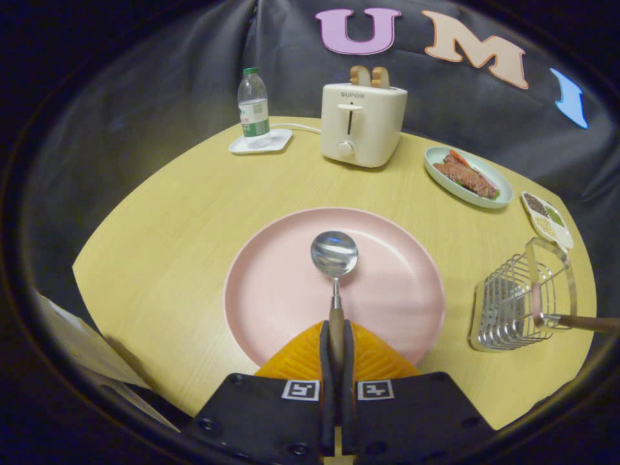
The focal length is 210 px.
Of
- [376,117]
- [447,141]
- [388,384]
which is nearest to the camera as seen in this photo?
[388,384]

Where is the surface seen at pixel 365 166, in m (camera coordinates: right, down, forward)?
(0.097, -0.138, 0.355)

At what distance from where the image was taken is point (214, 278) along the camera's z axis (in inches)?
9.25

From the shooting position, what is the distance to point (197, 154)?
487mm

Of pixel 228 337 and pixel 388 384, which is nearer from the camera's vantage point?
pixel 388 384

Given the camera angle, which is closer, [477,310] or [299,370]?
[299,370]

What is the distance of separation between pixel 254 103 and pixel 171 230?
1.082 feet

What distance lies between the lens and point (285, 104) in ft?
2.202

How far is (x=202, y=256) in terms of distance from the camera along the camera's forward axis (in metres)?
0.259

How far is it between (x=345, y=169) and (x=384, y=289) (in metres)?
0.265

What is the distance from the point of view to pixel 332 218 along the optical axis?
0.853 ft

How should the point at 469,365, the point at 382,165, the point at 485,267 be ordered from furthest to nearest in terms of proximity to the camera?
the point at 382,165 > the point at 485,267 > the point at 469,365

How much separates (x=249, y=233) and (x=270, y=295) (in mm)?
112

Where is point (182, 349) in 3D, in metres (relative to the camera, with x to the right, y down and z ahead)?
(-0.154, 0.147, 0.171)

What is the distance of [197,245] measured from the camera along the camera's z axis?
10.69 inches

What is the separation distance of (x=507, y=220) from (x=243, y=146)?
60.5 centimetres

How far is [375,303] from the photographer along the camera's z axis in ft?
0.640

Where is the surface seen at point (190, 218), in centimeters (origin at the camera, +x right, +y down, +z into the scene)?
(-20.0, -2.8, 31.1)

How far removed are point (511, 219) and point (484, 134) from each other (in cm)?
39.7

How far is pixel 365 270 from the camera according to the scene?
22.1 cm

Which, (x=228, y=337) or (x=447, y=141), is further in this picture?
(x=447, y=141)

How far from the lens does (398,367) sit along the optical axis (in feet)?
0.244

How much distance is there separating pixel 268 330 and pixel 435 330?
0.155 meters
